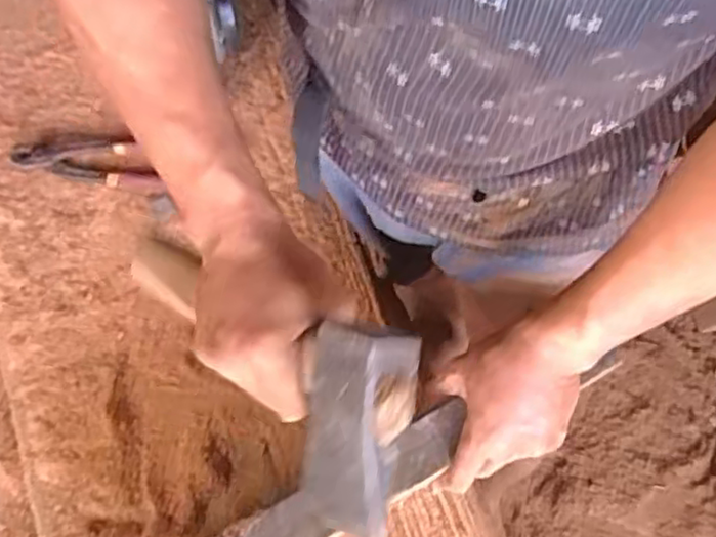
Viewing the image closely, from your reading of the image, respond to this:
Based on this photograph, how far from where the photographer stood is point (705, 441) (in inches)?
49.17

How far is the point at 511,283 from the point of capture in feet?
2.134

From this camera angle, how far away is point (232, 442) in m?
0.659

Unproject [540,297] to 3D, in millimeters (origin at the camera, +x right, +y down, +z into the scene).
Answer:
(170, 27, 640)

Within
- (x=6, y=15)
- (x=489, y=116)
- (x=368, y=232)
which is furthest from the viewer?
(x=6, y=15)

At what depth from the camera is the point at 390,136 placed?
18.83 inches

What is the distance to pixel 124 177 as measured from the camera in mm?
735

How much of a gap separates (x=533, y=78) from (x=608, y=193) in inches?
8.48

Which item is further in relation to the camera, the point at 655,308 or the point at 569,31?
the point at 655,308

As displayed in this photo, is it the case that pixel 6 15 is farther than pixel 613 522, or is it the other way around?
pixel 613 522

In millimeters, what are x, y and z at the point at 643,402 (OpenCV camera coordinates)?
(545, 254, 1292)

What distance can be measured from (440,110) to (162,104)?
0.527ft

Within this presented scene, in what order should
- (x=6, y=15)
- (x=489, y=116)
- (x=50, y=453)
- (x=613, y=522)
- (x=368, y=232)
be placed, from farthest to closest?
(x=613, y=522) > (x=6, y=15) > (x=368, y=232) > (x=50, y=453) > (x=489, y=116)

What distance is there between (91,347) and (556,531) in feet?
2.903

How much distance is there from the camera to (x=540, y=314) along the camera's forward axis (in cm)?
49.1

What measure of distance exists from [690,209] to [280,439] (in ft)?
1.376

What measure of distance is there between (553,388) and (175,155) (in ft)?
0.986

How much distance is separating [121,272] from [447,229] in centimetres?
33.7

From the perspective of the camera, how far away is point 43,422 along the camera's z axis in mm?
667

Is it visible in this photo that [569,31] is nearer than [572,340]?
Yes

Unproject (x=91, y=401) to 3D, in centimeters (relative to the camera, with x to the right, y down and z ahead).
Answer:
(-24.5, 12.4, 67.7)

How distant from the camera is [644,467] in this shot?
48.35 inches

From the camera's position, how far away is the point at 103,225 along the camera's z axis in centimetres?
73.5
